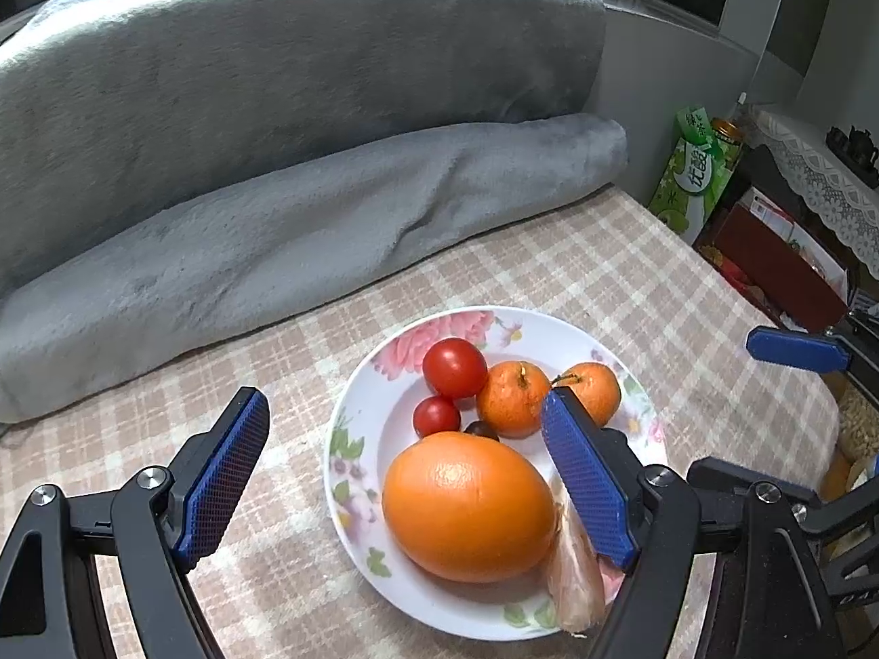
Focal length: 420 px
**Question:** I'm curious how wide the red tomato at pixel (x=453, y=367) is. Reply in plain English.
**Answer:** The red tomato at pixel (x=453, y=367) measures 1.3 inches across.

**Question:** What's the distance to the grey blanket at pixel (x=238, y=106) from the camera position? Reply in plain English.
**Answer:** The scene depth at the grey blanket at pixel (x=238, y=106) is 8.3 inches.

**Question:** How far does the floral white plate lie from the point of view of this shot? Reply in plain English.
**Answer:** From where the picture was taken, the floral white plate is about 7.6 inches away.

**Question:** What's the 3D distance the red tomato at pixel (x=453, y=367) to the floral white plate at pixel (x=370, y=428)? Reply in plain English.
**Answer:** distance from the red tomato at pixel (x=453, y=367) to the floral white plate at pixel (x=370, y=428) is roughly 2.0 inches

